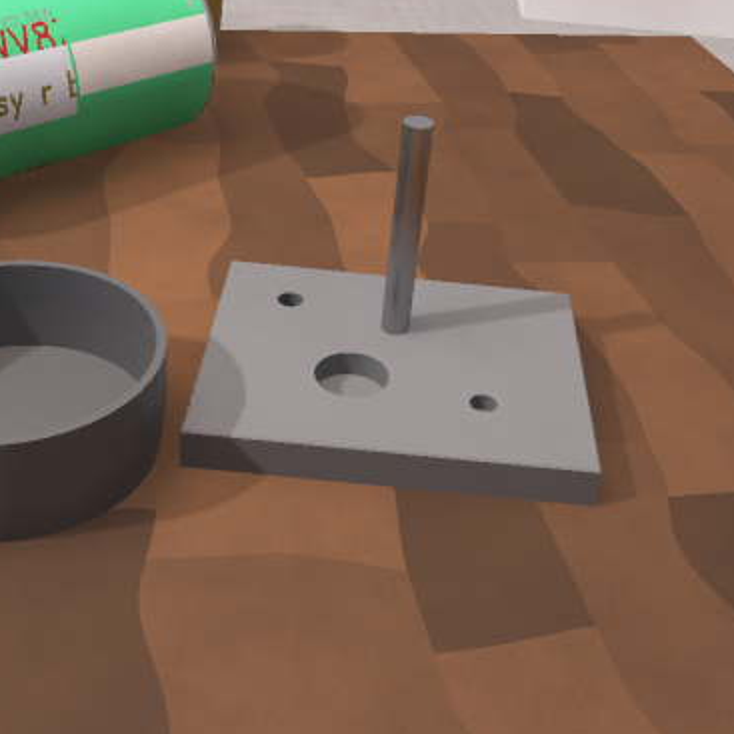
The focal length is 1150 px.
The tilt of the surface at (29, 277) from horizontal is 89°.
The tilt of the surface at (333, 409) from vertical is 90°.
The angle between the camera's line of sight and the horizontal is 36°.
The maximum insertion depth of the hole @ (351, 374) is 7mm.
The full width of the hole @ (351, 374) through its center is 18mm.
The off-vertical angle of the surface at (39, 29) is 39°.
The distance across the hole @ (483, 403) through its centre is 7mm.
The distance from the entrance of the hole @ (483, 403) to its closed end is 4mm.
